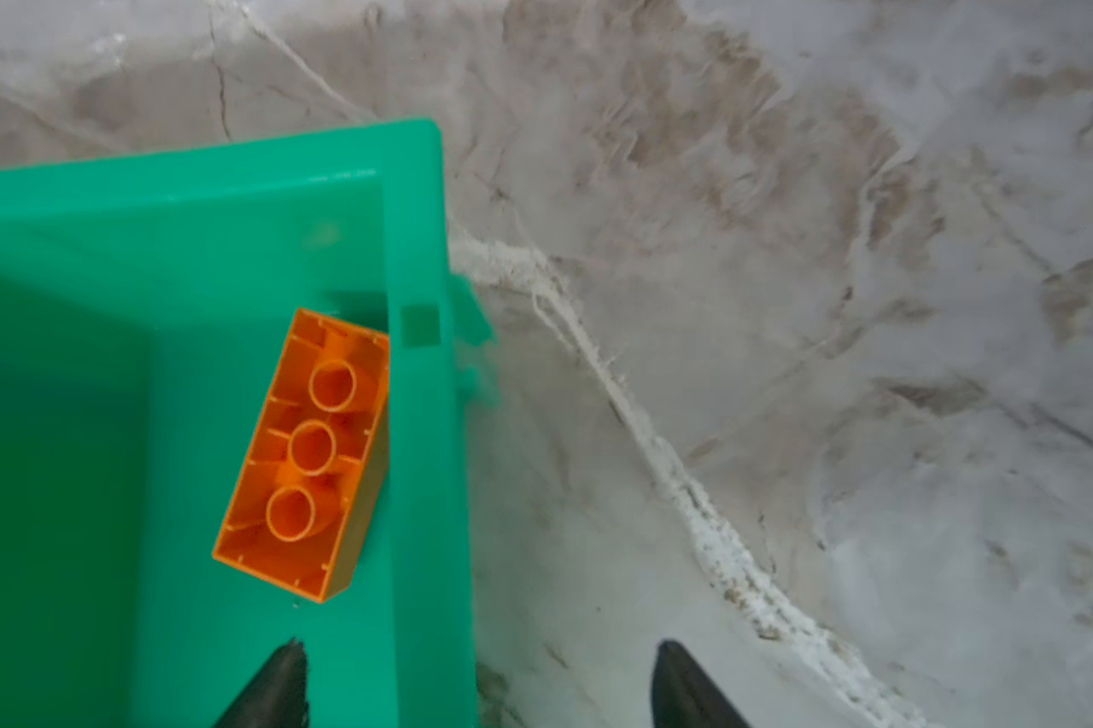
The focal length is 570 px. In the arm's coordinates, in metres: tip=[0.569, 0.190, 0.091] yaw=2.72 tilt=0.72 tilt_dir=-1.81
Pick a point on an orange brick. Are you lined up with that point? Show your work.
Orange brick: at (306, 453)
Spot straight below the gripper: (483, 676)
Error right in the image ≈ -0.052 m
Error up in the image ≈ 0.037 m
Image right, in the arm's axes = (cos(yaw), sin(yaw)) = (cos(2.72), sin(2.72)) = (-0.912, 0.409)
Image up, in the arm's axes = (-sin(yaw), cos(yaw)) = (-0.409, -0.912)
Move = error right × image right + error up × image up = -0.052 × (-0.912, 0.409) + 0.037 × (-0.409, -0.912) = (0.032, -0.055) m
Goal = tip + move = (0.569, 0.190) + (0.032, -0.055) = (0.601, 0.135) m
Distance to move = √(0.032² + (-0.055)²) = 0.064 m
Lined up (within 0.02 m)? 0.064 ≥ 0.02, so no
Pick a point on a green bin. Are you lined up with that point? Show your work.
Green bin: at (114, 183)
Spot straight below the gripper: (483, 676)
Error right in the image ≈ -0.068 m
Error up in the image ≈ 0.080 m
Image right, in the arm's axes = (cos(yaw), sin(yaw)) = (cos(2.72), sin(2.72)) = (-0.912, 0.409)
Image up, in the arm's axes = (-sin(yaw), cos(yaw)) = (-0.409, -0.912)
Move = error right × image right + error up × image up = -0.068 × (-0.912, 0.409) + 0.080 × (-0.409, -0.912) = (0.029, -0.101) m
Goal = tip + move = (0.569, 0.190) + (0.029, -0.101) = (0.598, 0.089) m
Distance to move = √(0.029² + (-0.101)²) = 0.105 m
Lined up (within 0.02 m)? 0.105 ≥ 0.02, so no
